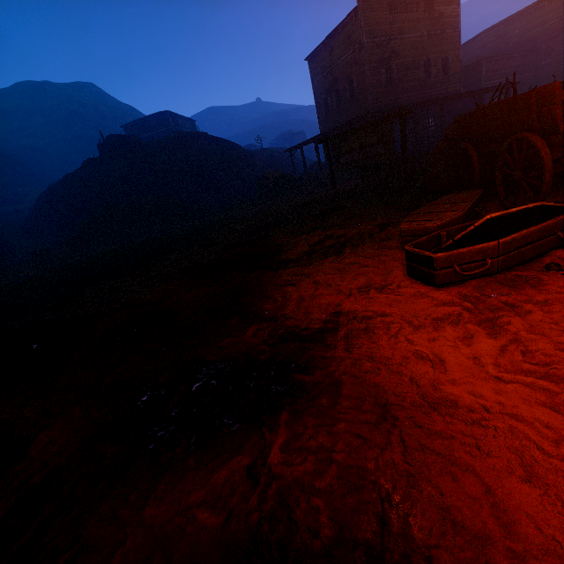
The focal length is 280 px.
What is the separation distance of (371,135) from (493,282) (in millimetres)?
8092

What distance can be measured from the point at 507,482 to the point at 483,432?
0.24m

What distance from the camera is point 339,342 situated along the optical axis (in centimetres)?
237

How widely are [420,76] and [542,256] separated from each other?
1092 inches

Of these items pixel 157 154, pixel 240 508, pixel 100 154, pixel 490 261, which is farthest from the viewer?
pixel 100 154

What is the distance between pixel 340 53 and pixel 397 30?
438cm

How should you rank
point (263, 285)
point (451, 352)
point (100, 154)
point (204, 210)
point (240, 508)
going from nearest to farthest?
point (240, 508), point (451, 352), point (263, 285), point (204, 210), point (100, 154)

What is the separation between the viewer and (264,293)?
3.80 m

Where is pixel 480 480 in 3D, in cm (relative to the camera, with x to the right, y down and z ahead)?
(85, 85, 121)

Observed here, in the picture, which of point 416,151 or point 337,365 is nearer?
point 337,365

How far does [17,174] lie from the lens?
1863 inches

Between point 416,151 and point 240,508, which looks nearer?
point 240,508

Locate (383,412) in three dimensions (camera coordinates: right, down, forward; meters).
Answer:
(0.59, 0.76, 1.65)

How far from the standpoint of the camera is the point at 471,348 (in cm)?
192

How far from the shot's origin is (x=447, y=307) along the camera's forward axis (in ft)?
7.97

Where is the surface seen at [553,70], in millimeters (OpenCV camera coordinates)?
(28590, -22289, 29656)

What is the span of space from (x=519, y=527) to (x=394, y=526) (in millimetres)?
443

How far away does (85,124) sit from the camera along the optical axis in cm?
6575

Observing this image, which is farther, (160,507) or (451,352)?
(451,352)

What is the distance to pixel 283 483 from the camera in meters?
1.40

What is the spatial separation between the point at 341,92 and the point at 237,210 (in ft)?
50.2

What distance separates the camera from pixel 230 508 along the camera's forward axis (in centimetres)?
135

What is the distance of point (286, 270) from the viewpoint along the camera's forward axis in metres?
4.49
